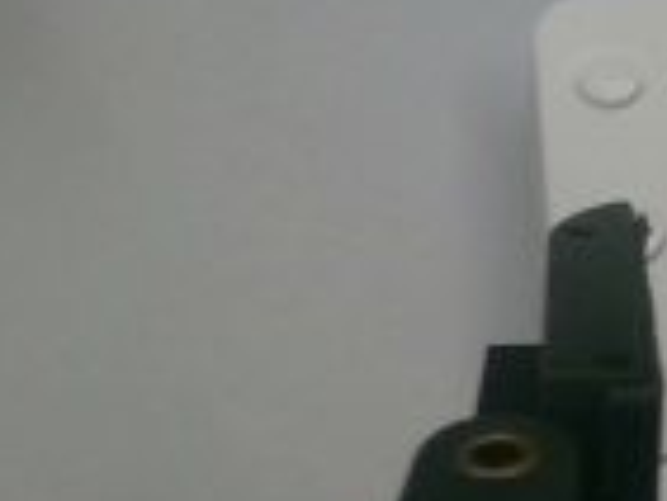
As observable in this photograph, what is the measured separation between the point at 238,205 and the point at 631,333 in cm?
18.9

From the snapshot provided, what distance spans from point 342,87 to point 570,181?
87mm

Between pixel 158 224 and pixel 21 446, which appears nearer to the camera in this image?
pixel 21 446

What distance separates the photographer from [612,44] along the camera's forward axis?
0.233 meters

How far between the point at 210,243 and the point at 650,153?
10.6cm

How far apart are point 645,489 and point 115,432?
17.3 cm

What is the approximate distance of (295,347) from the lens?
0.238 metres

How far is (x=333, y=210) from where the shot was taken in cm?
25.7

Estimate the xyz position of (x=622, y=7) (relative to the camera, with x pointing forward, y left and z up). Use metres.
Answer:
(0.240, -0.069, 0.059)

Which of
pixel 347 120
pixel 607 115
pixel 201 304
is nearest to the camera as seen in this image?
pixel 607 115

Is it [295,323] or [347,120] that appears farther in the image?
[347,120]

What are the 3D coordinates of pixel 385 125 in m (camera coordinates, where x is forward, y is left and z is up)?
(0.271, -0.014, 0.033)

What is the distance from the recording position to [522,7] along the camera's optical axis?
0.289 metres

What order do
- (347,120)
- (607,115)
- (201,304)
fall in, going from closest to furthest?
(607,115) → (201,304) → (347,120)

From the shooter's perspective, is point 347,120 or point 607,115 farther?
point 347,120

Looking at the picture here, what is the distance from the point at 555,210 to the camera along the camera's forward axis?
209 mm

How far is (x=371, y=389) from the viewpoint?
22.9cm

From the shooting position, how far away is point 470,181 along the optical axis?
25.7 cm

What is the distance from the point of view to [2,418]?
0.238 m

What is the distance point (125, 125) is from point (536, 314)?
0.390 ft

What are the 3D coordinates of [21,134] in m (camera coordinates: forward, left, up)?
(0.284, 0.076, 0.030)

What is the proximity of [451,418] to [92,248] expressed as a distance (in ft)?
0.316

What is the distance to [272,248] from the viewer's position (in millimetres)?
254
